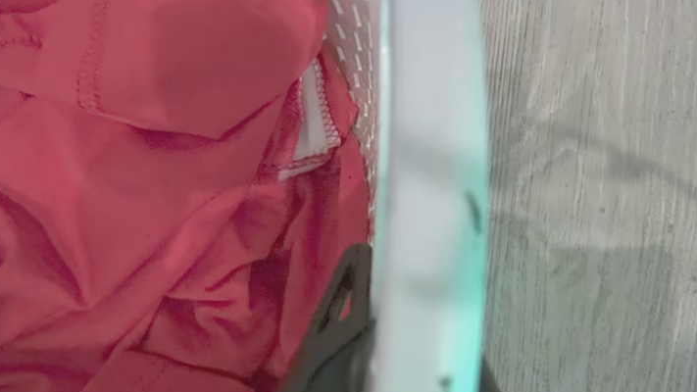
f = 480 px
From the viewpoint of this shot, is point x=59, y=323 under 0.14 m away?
no
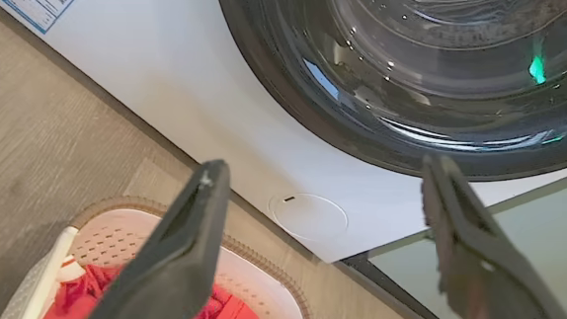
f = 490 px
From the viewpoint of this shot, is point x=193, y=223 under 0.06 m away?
no
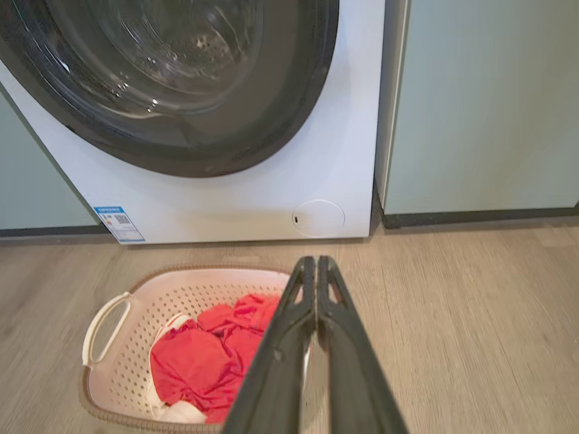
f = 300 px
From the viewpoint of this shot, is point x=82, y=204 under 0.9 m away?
yes
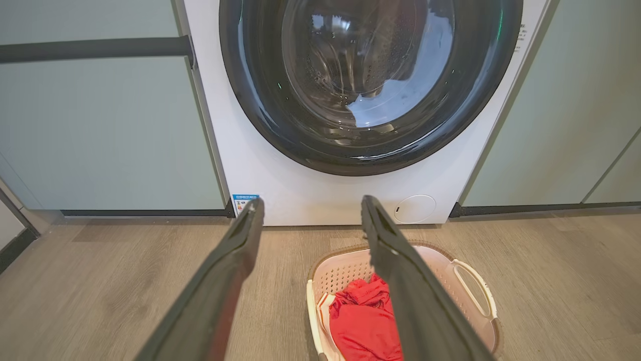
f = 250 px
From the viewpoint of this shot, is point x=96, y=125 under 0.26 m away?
no
